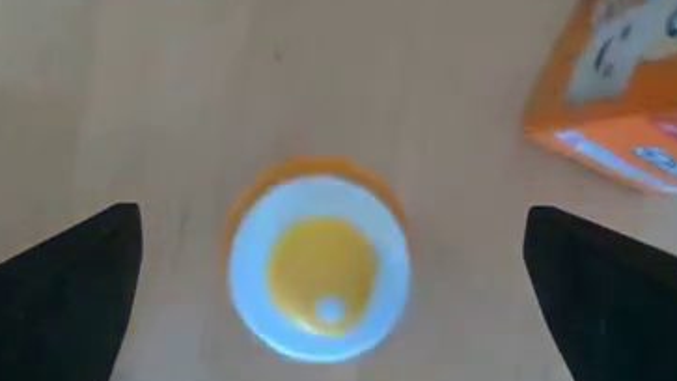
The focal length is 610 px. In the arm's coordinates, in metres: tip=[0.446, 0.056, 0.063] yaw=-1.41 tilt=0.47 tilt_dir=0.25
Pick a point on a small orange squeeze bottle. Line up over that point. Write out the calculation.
Small orange squeeze bottle: at (319, 262)
Going straight down, the gripper lands at: (341, 231)
Offset right in the image: about -0.005 m
Offset up in the image: about -0.003 m
Image right, in the arm's axes = (cos(yaw), sin(yaw)) = (cos(-1.41), sin(-1.41)) = (0.160, -0.987)
Image up, in the arm's axes = (-sin(yaw), cos(yaw)) = (0.987, 0.160)
Move = offset right * image right + offset up * image up = -0.005 * (0.160, -0.987) + (-0.003) * (0.987, 0.160) = (-0.004, 0.004) m
Target = tip + move = (0.446, 0.056) + (-0.004, 0.004) = (0.442, 0.060) m
Length of the move = sqrt((-0.004)^2 + 0.004^2) = 0.006 m
Lined up to begin with (within 0.02 m)? 0.006 < 0.02, so yes
